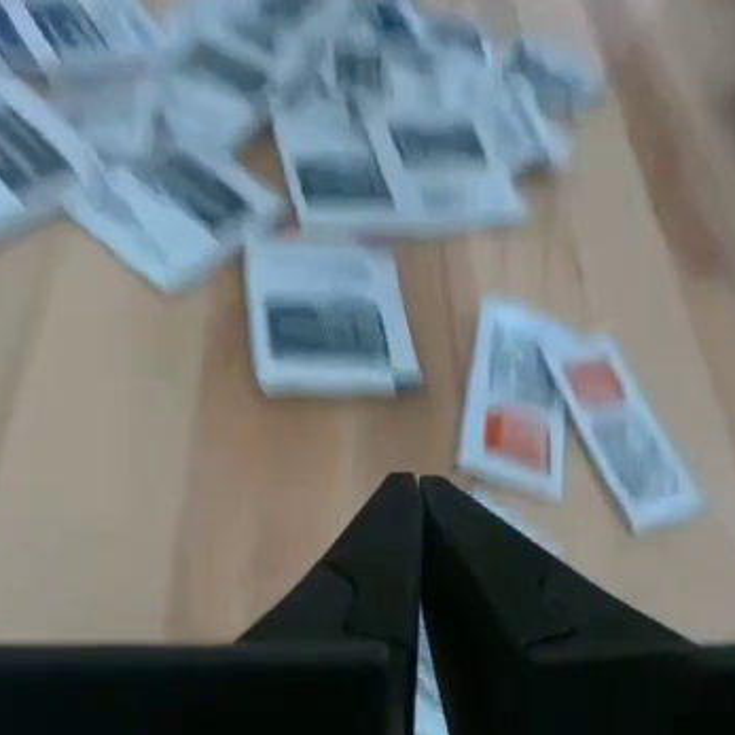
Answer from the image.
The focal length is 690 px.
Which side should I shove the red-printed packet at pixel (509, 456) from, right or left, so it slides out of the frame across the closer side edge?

left

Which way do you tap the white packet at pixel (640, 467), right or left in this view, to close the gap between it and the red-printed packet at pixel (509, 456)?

left

